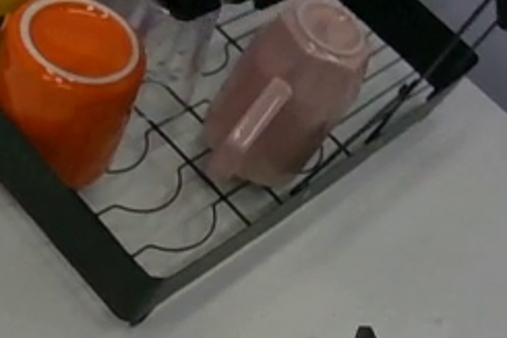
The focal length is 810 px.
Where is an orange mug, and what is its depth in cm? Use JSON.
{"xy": [69, 71], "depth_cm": 44.3}
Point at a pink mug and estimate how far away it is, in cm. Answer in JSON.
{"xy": [290, 88], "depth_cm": 49.9}
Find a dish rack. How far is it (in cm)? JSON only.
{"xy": [152, 227], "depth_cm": 54.0}
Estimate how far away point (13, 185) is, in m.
0.497
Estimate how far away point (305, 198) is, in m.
0.563
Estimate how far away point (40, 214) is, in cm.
48.9
